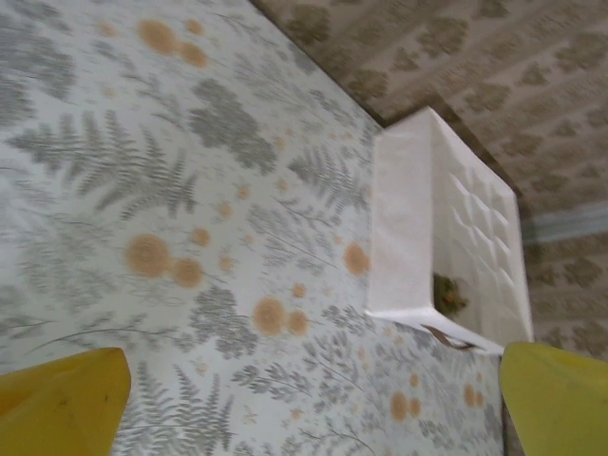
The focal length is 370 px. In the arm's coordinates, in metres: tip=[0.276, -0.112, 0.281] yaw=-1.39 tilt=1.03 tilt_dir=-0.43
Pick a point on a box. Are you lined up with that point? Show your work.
Box: pixel (408, 228)
Spot straight below the gripper: (73, 359)
Offset right in the picture ≈ 0.364 m
Offset up in the picture ≈ 0.165 m
Picture right, in the arm's axes = (cos(yaw), sin(yaw)) = (cos(-1.39), sin(-1.39)) = (0.180, -0.984)
Picture up, in the arm's axes = (-sin(yaw), cos(yaw)) = (0.984, 0.180)
Move = offset right · picture right + offset up · picture up = 0.364 · (0.180, -0.984) + 0.165 · (0.984, 0.180) = (0.228, -0.328) m
New position = tip + move = (0.276, -0.112) + (0.228, -0.328) = (0.504, -0.440) m
Distance to move = √(0.228² + (-0.328)²) = 0.399 m
Lined up (within 0.02 m)? 0.399 ≥ 0.02, so no
